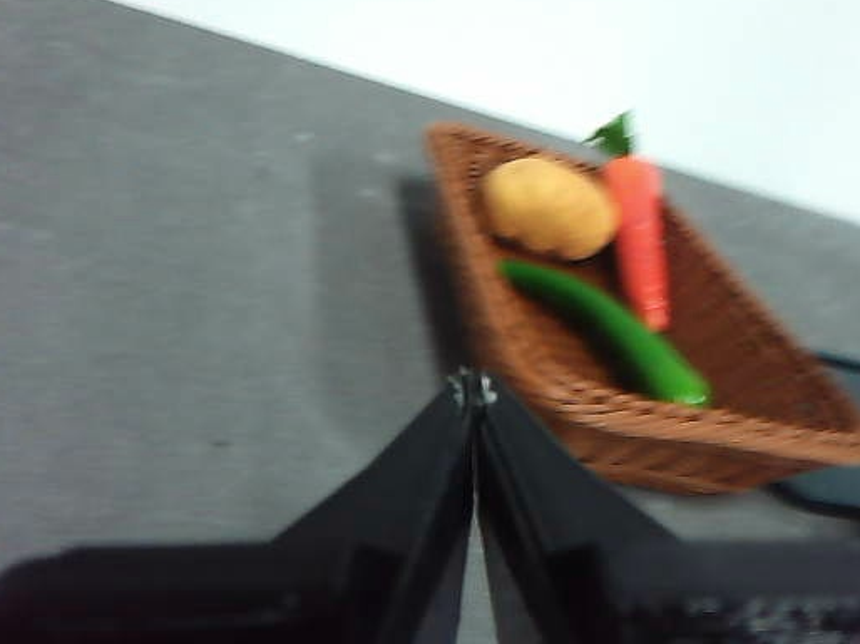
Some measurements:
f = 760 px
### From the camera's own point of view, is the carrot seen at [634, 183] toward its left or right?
Right

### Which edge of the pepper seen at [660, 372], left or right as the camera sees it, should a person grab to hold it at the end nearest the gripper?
Left

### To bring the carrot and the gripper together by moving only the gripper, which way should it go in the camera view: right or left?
Right

